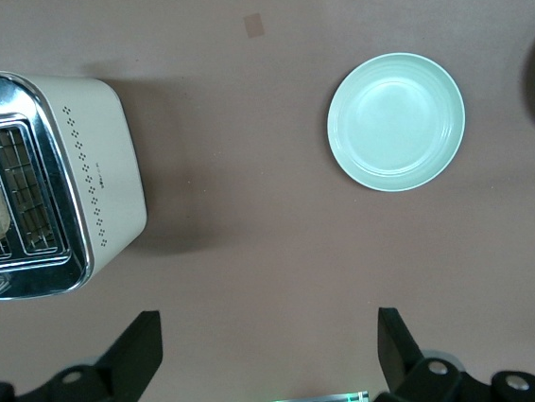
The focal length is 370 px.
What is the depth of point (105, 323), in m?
0.630
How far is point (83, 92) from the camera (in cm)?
44.5
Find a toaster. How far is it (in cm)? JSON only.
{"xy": [68, 202], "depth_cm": 39.3}
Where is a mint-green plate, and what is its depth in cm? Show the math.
Pixel: (396, 115)
Edge pixels: (396, 53), (396, 190)
Size in the image = 190 - 53 = 137 px
Actual size ≈ 19.9 cm
Distance = focal length · actual size / size in the image = 370 · 19.9 / 137 = 53.7 cm
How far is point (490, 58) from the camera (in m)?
0.529
